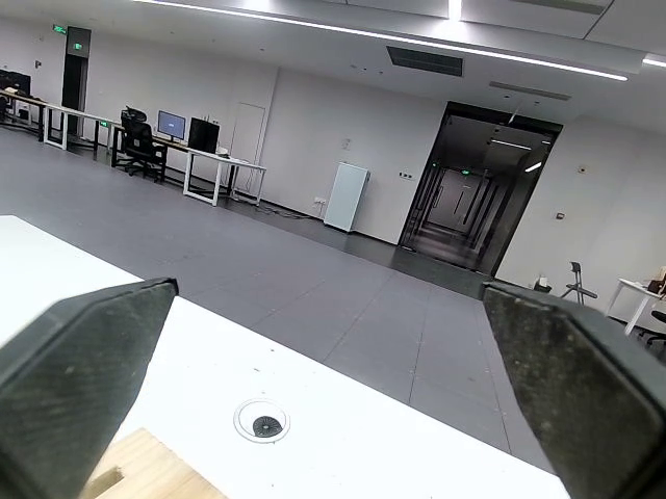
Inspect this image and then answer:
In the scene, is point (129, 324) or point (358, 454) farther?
point (358, 454)

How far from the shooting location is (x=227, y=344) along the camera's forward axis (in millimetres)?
427

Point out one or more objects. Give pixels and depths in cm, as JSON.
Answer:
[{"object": "seat board", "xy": [126, 473], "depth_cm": 21.4}]

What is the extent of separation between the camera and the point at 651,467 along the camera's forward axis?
45 millimetres

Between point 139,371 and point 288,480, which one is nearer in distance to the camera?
point 139,371

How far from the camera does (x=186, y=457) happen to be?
0.27 m

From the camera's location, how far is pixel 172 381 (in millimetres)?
343

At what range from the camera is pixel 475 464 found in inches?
13.54

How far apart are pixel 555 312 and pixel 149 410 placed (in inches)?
13.64

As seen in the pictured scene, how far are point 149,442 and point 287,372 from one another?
18.2cm

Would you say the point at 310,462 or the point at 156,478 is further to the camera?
the point at 310,462

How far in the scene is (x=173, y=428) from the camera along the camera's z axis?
289 millimetres

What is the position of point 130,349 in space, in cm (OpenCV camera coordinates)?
(-4.6, 1.9, 7.3)

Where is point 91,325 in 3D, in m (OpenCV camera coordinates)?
(-0.046, 0.011, 0.060)

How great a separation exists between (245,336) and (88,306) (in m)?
0.41

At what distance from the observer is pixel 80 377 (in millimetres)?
58

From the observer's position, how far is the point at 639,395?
1.86 inches

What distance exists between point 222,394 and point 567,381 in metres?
0.35
